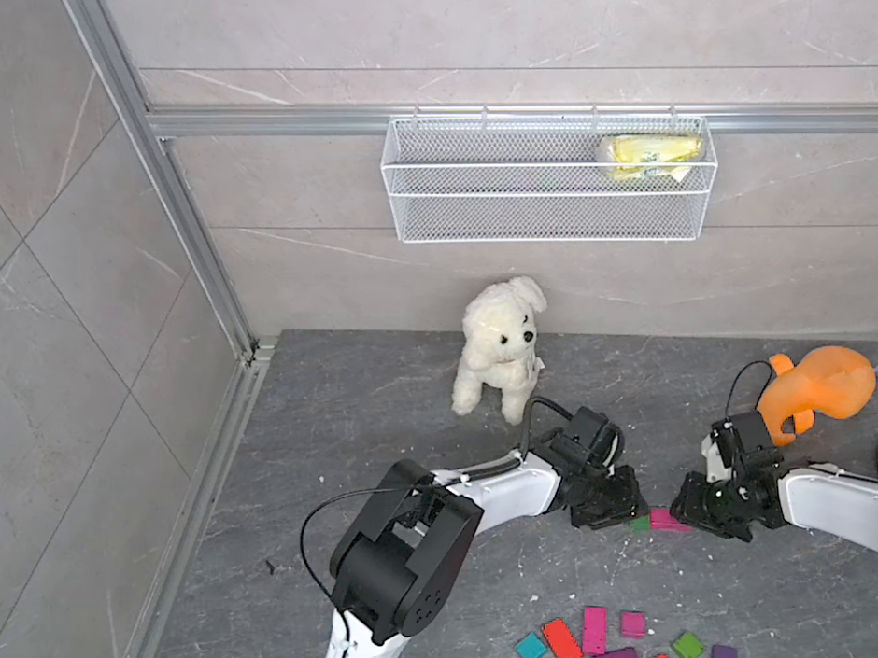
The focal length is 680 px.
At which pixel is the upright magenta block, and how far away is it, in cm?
(593, 618), 88.8 cm
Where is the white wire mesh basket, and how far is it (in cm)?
(594, 178), 91.0 cm
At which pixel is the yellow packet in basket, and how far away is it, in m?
(674, 157), 0.861 m
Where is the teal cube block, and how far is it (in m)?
(531, 650), 0.869 m
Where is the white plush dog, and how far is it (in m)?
(501, 332), 0.982 m
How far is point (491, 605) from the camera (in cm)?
92.1
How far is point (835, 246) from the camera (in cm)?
111.6
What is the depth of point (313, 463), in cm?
106.8
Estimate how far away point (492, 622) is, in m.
0.907
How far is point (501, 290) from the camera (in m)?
0.999
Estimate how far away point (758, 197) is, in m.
1.053
